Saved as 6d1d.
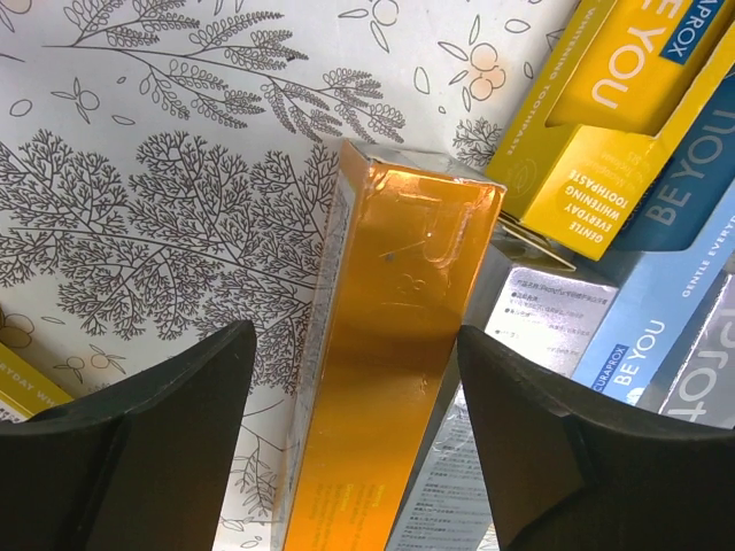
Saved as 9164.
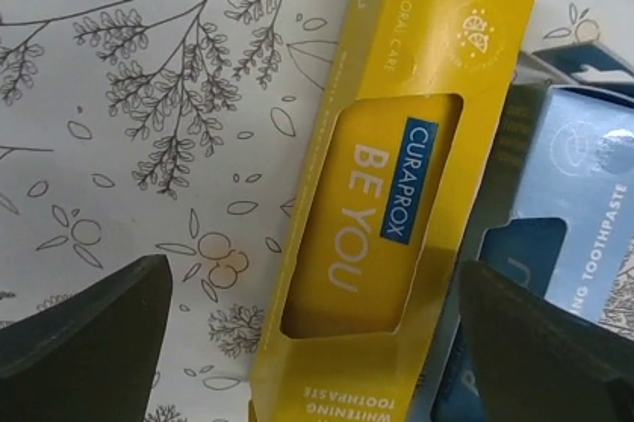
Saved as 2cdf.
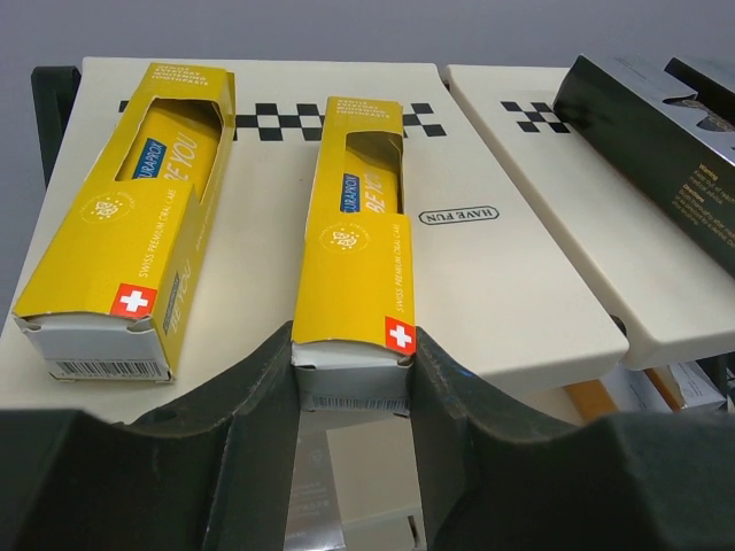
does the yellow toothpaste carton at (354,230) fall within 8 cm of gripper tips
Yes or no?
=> Yes
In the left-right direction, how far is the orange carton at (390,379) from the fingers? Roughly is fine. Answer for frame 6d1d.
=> Right: 1 cm
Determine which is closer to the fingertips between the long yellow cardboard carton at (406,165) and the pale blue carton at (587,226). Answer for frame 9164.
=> The long yellow cardboard carton
